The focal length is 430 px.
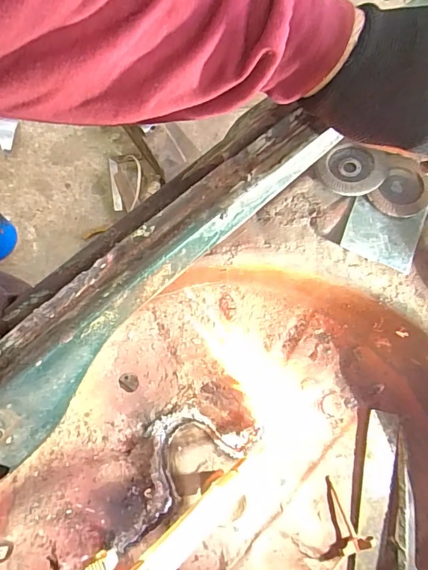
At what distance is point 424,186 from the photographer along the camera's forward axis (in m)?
0.533

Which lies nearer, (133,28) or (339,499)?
(133,28)

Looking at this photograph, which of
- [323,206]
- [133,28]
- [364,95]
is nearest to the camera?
[133,28]

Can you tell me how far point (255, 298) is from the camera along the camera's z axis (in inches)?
24.74

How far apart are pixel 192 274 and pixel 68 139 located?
4.019 feet

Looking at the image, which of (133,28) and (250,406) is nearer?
(133,28)

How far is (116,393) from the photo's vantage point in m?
0.611

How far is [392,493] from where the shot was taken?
57.6cm

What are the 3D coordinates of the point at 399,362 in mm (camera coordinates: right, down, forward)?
(257, 107, 599)

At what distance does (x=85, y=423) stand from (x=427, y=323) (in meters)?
0.463

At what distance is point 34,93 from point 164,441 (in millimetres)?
467

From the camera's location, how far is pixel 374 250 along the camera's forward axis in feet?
1.710

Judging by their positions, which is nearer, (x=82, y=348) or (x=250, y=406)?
(x=82, y=348)

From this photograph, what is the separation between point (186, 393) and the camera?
2.019 feet

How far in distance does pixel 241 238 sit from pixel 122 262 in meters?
0.283

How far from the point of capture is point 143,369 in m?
0.620

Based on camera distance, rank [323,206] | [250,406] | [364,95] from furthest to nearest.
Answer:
[250,406] → [323,206] → [364,95]

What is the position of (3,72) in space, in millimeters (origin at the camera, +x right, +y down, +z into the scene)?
(-104, -104, 213)

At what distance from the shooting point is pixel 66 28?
8.18 inches

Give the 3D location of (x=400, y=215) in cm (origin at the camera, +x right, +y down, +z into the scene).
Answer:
(22.7, -8.5, 52.5)

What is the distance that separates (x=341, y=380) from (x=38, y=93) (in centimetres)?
54.4

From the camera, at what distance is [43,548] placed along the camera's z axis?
55.0 centimetres

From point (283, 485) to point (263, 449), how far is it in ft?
0.167
